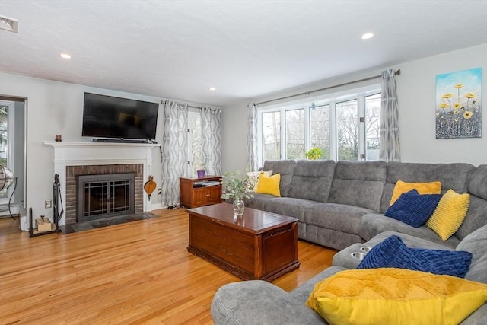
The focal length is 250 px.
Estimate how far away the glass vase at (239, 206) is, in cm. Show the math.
Endpoints: (238, 198), (238, 215)
Actual span ≈ 19.4 cm
Span in pixels = 215 - 198 = 17 px
Distance = focal length · actual span / span in pixels = 250 · 19.4 / 17 = 285.3 cm
